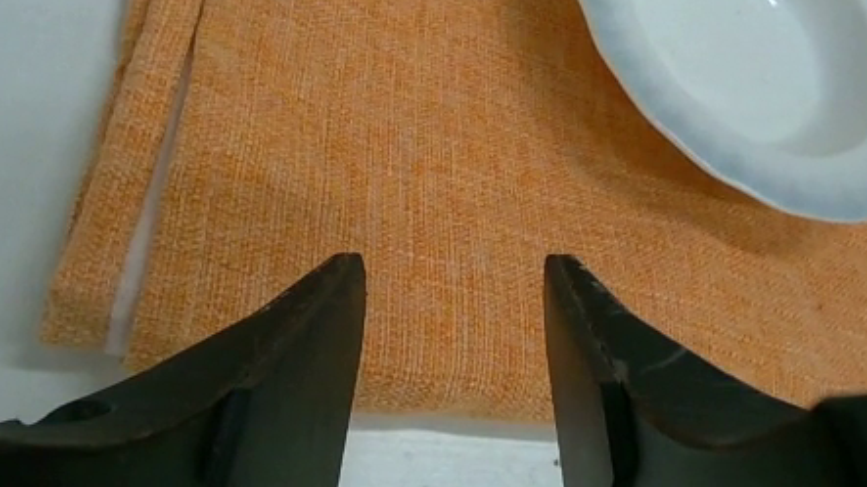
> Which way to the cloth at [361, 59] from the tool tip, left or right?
left
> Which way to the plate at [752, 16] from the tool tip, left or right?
right
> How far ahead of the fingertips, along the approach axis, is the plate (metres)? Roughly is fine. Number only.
0.18
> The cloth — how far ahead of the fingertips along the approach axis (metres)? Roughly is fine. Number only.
0.10
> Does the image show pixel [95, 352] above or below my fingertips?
below
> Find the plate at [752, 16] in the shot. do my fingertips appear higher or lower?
lower
